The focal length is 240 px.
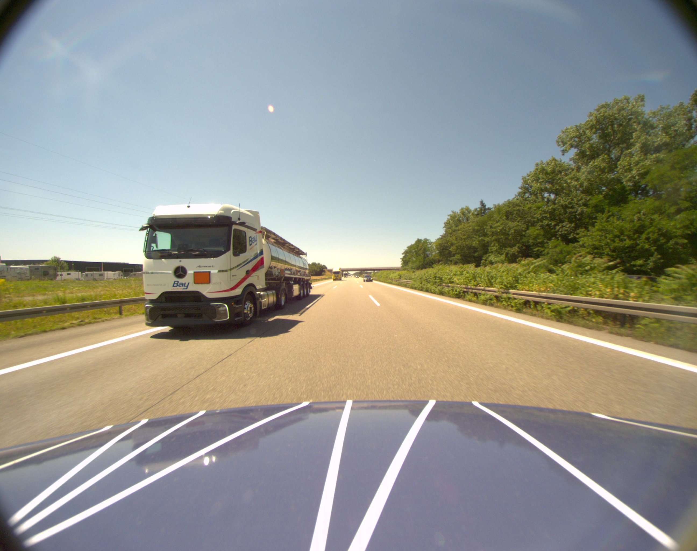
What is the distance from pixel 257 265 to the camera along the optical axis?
8446 mm

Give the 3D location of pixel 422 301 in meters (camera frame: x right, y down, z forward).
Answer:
(4.09, 1.32, 13.86)

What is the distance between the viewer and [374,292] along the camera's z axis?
835 inches

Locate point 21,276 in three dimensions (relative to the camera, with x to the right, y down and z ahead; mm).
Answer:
(-51384, -301, 38305)

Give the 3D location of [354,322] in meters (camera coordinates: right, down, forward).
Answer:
(0.18, 1.53, 8.50)

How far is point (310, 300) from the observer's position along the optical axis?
16.3 meters

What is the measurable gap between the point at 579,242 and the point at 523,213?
33.1 ft

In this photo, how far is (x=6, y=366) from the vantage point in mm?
4985

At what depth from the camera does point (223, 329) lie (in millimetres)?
6586

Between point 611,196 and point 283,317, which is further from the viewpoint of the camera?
point 611,196

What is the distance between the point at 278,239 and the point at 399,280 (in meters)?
23.8

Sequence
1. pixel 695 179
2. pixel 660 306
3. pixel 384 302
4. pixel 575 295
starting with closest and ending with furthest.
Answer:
pixel 660 306 → pixel 575 295 → pixel 384 302 → pixel 695 179

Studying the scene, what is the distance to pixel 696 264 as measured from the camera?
23.4 metres

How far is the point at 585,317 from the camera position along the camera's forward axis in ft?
22.9

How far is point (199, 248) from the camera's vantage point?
8.39 meters

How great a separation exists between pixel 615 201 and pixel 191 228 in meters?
52.1

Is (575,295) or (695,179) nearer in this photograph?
(575,295)

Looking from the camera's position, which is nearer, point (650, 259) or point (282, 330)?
point (282, 330)

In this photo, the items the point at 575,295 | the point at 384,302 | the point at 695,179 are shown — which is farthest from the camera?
the point at 695,179

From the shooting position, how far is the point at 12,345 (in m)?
6.64

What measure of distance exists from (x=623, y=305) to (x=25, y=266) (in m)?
67.5

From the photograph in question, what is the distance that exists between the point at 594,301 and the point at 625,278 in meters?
1.21

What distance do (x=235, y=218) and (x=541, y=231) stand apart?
162ft
